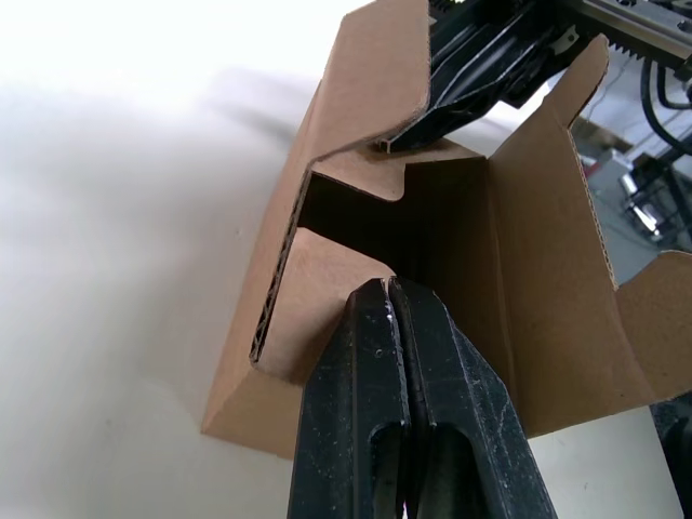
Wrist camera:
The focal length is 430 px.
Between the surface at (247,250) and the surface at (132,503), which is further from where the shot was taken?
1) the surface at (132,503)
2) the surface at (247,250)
2
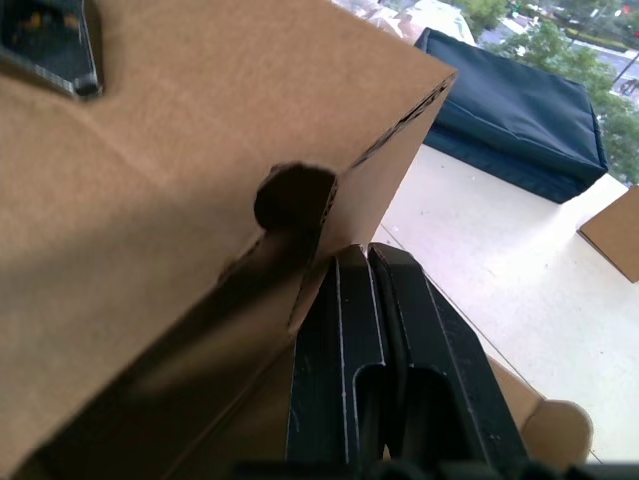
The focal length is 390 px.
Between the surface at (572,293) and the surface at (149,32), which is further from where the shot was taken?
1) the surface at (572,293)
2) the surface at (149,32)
1
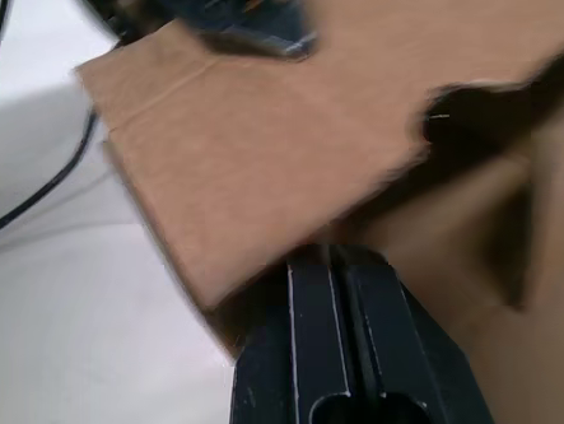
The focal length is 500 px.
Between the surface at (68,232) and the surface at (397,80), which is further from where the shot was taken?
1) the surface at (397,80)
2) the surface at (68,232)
2
